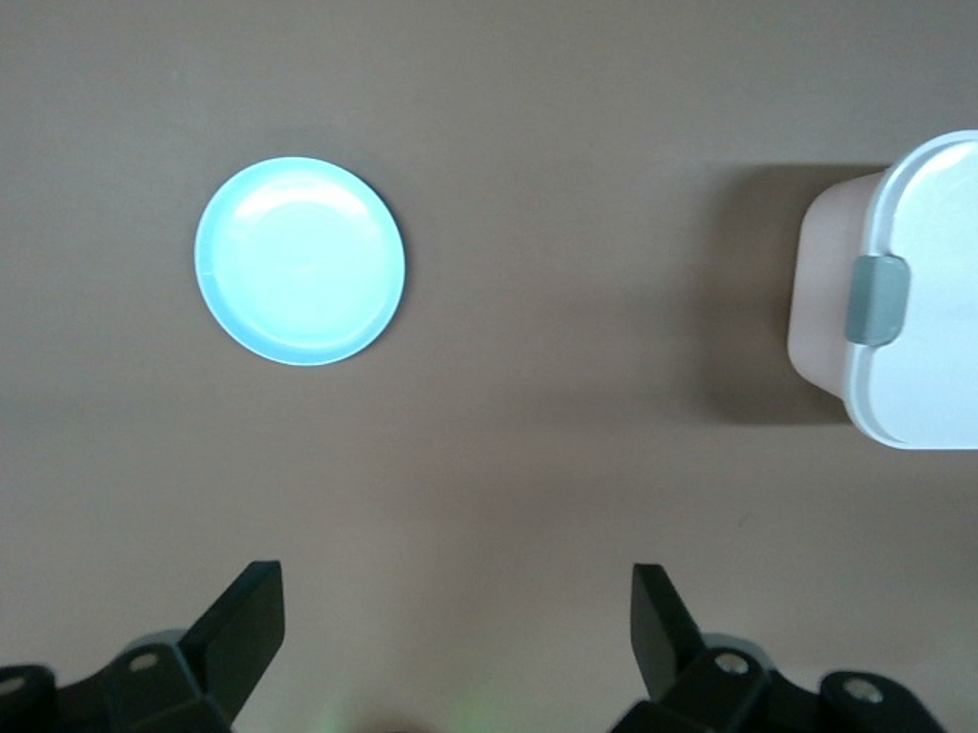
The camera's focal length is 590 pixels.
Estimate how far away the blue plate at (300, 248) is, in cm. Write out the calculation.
Actual size ≈ 18.5 cm
Opposite edges: (196, 261), (404, 261)
Apparent size = 404 − 196 = 208 px
Distance = focal length × actual size ÷ apparent size = 590 × 18.5 ÷ 208 = 52.5 cm
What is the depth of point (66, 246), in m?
0.532
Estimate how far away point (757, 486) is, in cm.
62.8
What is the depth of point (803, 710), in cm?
9.9
